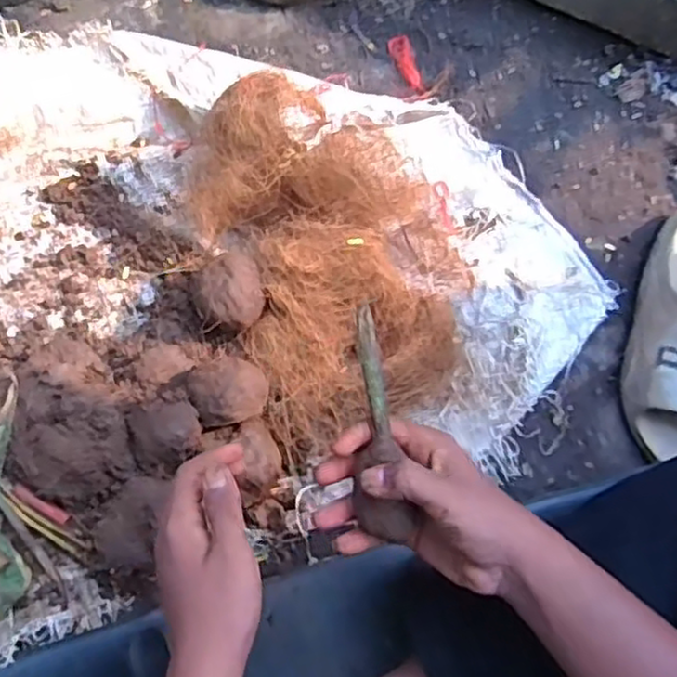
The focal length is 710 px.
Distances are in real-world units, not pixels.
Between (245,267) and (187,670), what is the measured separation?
1.129ft

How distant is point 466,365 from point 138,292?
1.070 ft

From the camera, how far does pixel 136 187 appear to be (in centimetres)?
74.7

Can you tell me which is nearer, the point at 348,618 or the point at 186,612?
the point at 186,612

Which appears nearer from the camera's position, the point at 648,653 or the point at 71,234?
the point at 648,653

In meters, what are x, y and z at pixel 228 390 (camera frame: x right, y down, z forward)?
(-0.095, 0.043, 0.595)

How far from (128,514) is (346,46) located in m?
0.57

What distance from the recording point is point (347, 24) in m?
0.83

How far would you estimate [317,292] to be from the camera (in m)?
0.64

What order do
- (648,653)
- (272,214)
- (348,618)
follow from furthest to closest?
(272,214) → (348,618) → (648,653)

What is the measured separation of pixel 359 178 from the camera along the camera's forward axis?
25.49 inches

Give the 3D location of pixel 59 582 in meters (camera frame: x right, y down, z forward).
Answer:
(-0.243, 0.211, 0.595)

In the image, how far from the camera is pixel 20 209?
72.3 cm

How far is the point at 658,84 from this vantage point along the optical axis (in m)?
0.84

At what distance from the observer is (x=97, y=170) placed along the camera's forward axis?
75.0 cm

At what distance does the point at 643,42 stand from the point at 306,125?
0.41m

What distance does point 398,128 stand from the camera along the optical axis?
77.4 centimetres

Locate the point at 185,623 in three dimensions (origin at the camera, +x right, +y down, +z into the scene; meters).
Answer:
(-0.093, 0.169, 0.418)

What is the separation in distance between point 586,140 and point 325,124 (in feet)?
0.95

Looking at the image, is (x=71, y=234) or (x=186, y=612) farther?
(x=71, y=234)

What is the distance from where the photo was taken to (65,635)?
1.902ft

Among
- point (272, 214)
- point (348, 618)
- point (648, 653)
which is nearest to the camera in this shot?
point (648, 653)

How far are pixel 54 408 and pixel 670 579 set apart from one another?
489 millimetres
